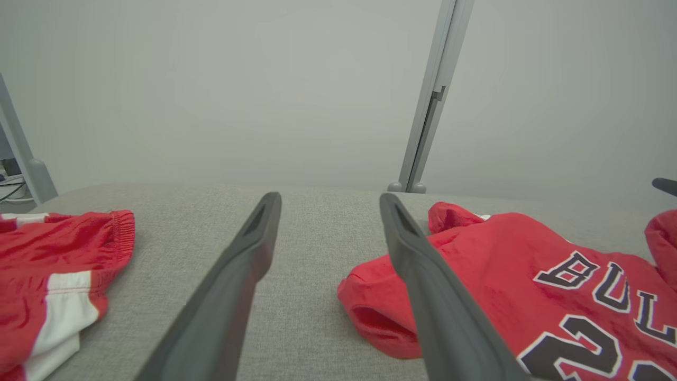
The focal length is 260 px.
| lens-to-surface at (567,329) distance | 189 millimeters |
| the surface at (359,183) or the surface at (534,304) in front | the surface at (534,304) |
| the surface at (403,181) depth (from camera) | 729 millimeters |
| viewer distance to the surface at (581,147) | 691 millimeters |
